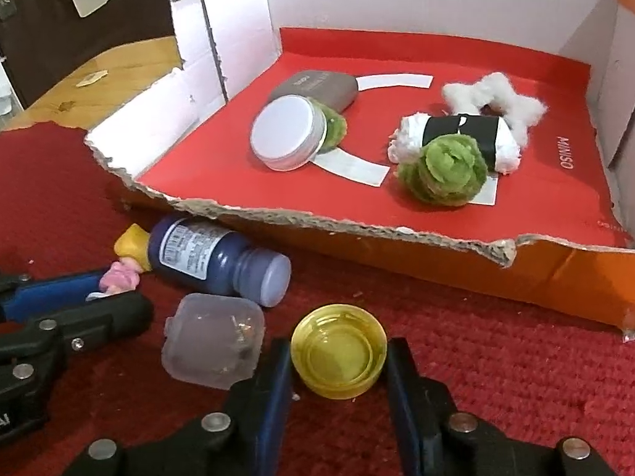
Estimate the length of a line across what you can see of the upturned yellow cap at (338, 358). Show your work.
Physical span ≈ 3.1 cm
Edge pixels: (338, 304), (338, 399)
Span in the image = 399 - 304 = 95 px
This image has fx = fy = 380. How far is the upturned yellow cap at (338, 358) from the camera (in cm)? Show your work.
Depth = focal length × physical span / span in the image = 380 × 3.1 / 95 = 12.4 cm
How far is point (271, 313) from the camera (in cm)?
14.5
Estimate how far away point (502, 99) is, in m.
0.203
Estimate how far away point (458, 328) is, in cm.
13.2
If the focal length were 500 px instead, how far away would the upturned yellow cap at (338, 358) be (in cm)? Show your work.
Depth = focal length × physical span / span in the image = 500 × 3.1 / 95 = 16.3 cm
